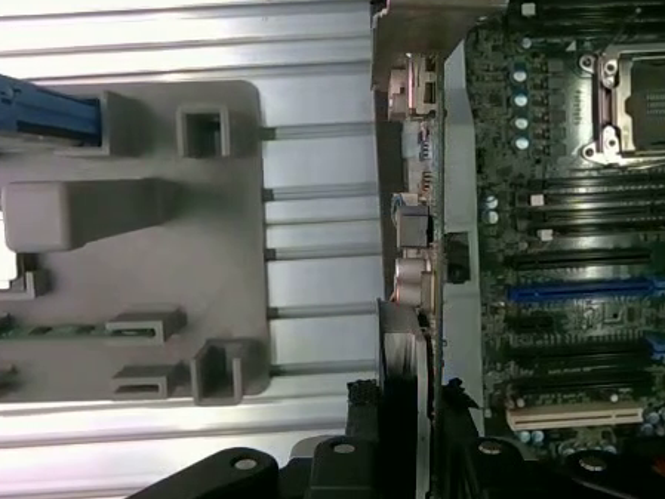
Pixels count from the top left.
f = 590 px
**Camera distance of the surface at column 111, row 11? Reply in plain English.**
It's about 0.380 metres away.

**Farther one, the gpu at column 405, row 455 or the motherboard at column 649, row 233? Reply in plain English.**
I think the motherboard.

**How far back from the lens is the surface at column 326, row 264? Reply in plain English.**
Around 0.393 metres.

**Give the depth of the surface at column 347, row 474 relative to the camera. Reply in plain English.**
I'd estimate 0.099 metres.

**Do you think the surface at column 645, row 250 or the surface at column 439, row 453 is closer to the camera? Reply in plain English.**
It's the surface at column 439, row 453.

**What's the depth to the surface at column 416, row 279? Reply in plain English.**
Somewhere near 0.154 metres.

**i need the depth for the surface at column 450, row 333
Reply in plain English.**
Estimated at 0.222 metres.

